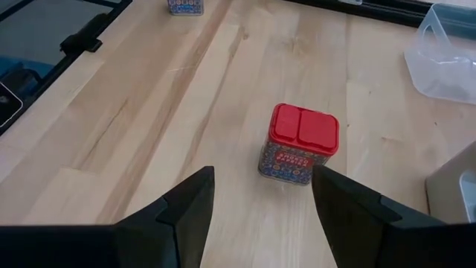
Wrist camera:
Is the gripper currently to the right of the small jar near (x=301, y=144), so that it must move left? (Y/N)
Answer: N
the depth at the small jar near (x=301, y=144)? Use a full sentence.
Answer: The distance between the camera and the small jar near (x=301, y=144) comes out to 22.1 centimeters.
